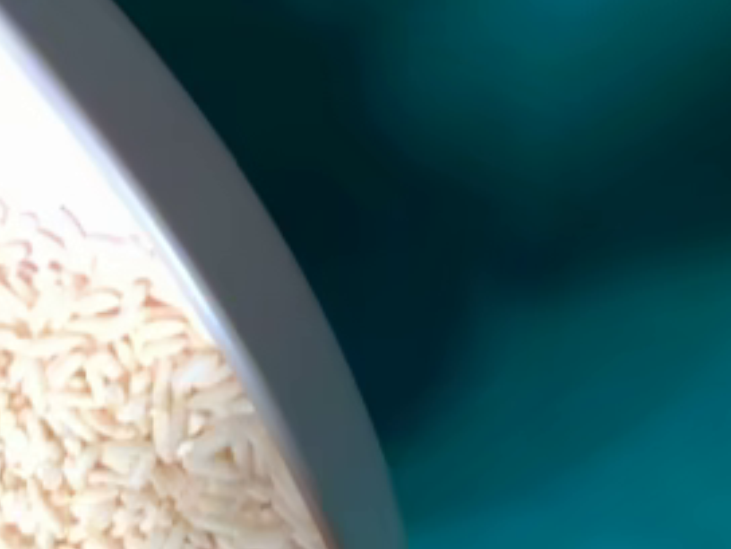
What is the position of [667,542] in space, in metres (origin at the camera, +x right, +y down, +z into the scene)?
(0.043, 0.038, 0.120)

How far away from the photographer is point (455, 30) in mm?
104

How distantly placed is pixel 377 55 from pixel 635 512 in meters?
0.072

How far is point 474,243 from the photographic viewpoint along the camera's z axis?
0.382ft

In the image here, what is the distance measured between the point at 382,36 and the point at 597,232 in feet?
0.117

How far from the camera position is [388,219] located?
0.401 ft

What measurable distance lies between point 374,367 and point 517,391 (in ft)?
0.078

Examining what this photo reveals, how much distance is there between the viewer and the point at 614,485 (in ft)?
0.396

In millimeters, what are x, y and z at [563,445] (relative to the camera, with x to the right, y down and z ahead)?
(28, 25, 123)

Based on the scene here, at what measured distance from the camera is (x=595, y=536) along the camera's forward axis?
12.7cm

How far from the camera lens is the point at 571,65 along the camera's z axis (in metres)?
0.099

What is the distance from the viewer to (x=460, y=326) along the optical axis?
12.4cm

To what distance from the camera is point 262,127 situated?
0.127 meters

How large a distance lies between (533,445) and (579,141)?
0.153 ft

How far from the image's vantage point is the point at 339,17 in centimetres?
11.3

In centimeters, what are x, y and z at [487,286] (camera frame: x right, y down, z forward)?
(1.7, 0.2, 11.8)
